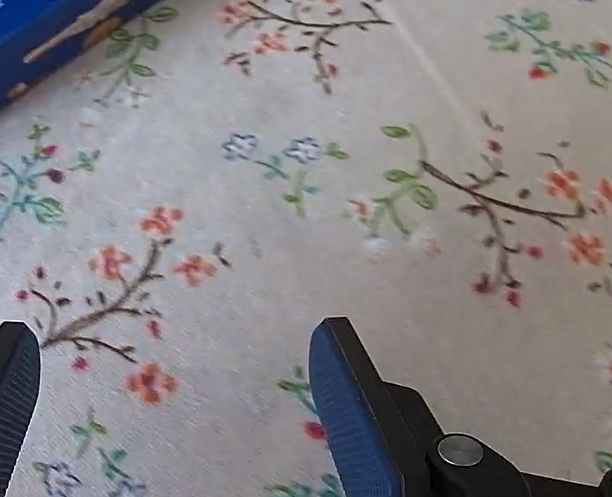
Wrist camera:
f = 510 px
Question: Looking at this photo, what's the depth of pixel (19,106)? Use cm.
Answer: Approximately 17.5 centimetres

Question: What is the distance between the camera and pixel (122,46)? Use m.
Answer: Approximately 0.184 metres

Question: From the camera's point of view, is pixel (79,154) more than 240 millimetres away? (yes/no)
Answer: No

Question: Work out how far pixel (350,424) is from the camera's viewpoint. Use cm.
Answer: Approximately 9.7 centimetres

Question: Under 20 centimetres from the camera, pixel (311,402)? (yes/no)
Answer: Yes

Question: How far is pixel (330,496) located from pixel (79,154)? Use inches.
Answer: Approximately 4.7 inches

